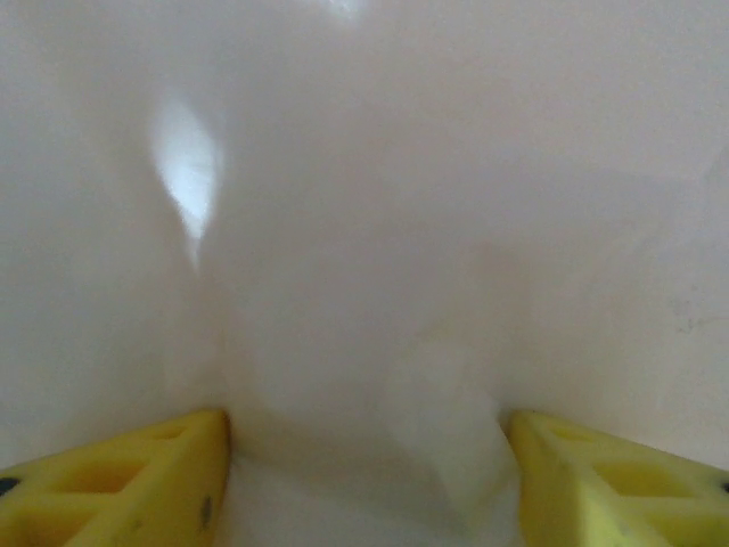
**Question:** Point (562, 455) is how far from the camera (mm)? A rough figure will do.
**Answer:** 71 mm

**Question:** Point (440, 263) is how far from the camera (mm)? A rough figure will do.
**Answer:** 82 mm

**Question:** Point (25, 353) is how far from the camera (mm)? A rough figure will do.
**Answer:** 76 mm

